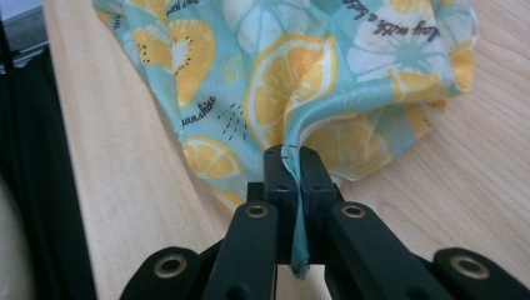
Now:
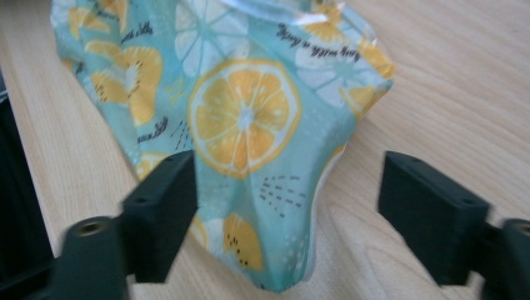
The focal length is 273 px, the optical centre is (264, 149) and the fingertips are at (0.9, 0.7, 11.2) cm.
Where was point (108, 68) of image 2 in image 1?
[151, 24]
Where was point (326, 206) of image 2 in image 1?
[378, 205]
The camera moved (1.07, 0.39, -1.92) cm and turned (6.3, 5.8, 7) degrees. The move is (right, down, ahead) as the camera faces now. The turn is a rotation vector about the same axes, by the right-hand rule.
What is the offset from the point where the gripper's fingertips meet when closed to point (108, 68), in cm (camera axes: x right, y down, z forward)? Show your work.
In image 1: (151, 24)
Lens distortion: small
Without the rotation = (151, 24) rotated by (-6.3, -5.8, -7) degrees = (110, 70)
Parallax in x = 110 - 108 = 2 px, too small to triangulate
Estimated depth: about 18.0 cm
Right of the camera = (x - centre x) * depth / focal length = (108 - 264) * 18.0 / 273 = -10.3 cm
Down from the camera = (y - centre y) * depth / focal length = (68 - 149) * 18.0 / 273 = -5.3 cm
From the fingertips = (right, down, depth) - fingertips = (-10.3, -5.3, 18.0) - (0.9, 0.7, 11.2) = (-11.2, -6.0, 6.8) cm
Is that point where the fingertips would close? no
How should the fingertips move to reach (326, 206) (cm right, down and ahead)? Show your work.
In image 1: (378, 205)
Lens distortion: small
Without the rotation = (378, 205) rotated by (-6.3, -5.8, -7) degrees = (357, 222)
Parallax in x = 357 - 326 = 31 px
Pixels from centre = 357 - 264 = 93 px
Depth = (focal length * move right - pixels from centre * move ahead) / parallax = (273 * 1.07 - 93 * (-1.92)) / 31 = (292.11 - (-178.56)) / 31 = 470.67 / 31 = 15.2 cm
Right of the camera = (x - centre x) * depth / focal length = (326 - 264) * 15.2 / 273 = 3.5 cm
Down from the camera = (y - centre y) * depth / focal length = (206 - 149) * 15.2 / 273 = 3.2 cm
From the fingertips = (right, down, depth) - fingertips = (3.5, 3.2, 15.2) - (0.9, 0.7, 11.2) = (2.6, 2.5, 4.0) cm
Is that point where the fingertips would close? no
